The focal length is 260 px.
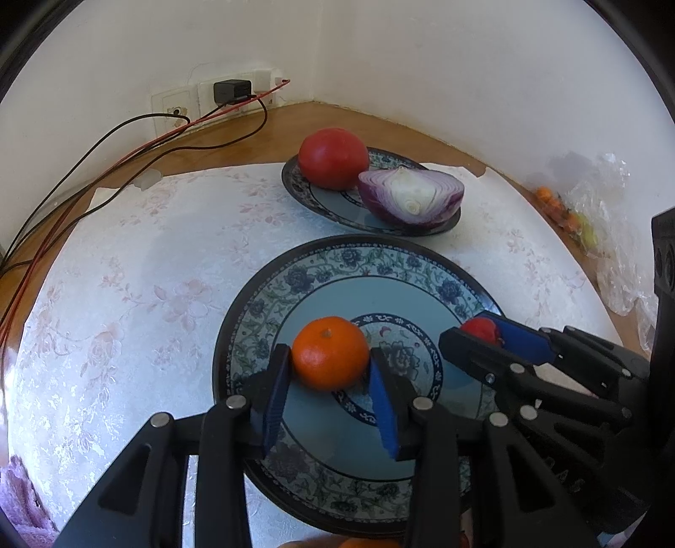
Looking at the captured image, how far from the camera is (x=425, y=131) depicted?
453 mm

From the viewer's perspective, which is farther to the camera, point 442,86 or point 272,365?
point 442,86

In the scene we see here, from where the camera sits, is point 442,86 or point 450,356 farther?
point 442,86

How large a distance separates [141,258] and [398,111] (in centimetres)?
56.0

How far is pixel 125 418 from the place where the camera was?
9.6 cm

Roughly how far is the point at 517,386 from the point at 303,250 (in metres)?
0.137

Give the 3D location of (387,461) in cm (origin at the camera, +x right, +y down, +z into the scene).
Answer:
(2.9, 8.2, 10.1)

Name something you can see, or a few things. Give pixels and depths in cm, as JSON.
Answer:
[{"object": "tangerine", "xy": [329, 353], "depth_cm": 10.4}]

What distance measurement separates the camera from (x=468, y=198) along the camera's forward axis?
268 mm

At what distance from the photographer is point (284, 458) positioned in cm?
9.4

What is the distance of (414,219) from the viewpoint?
0.554ft

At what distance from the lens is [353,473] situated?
96 mm

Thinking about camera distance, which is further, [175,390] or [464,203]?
[464,203]

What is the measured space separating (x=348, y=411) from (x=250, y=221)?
6.37 inches

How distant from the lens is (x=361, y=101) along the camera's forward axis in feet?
1.596

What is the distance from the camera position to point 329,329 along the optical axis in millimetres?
110

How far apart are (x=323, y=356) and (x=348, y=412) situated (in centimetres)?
3.7

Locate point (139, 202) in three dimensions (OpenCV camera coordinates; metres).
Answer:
(-0.202, -0.094, 0.214)
